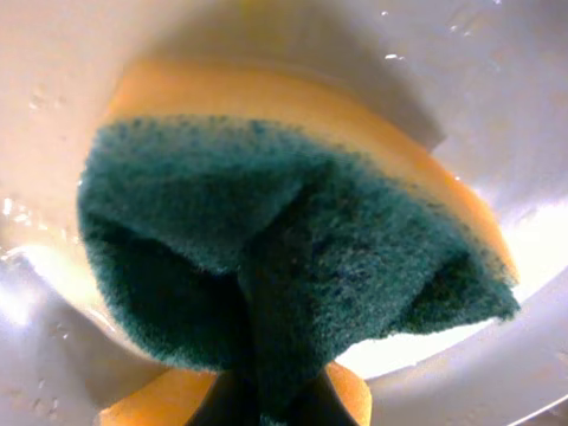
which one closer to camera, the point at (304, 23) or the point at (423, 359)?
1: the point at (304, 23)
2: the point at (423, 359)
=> 1
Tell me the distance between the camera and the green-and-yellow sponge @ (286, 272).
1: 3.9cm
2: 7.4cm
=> 2
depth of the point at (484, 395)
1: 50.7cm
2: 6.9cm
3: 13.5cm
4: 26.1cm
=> 3
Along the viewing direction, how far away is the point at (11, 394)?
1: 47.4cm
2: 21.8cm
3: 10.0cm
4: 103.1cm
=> 3
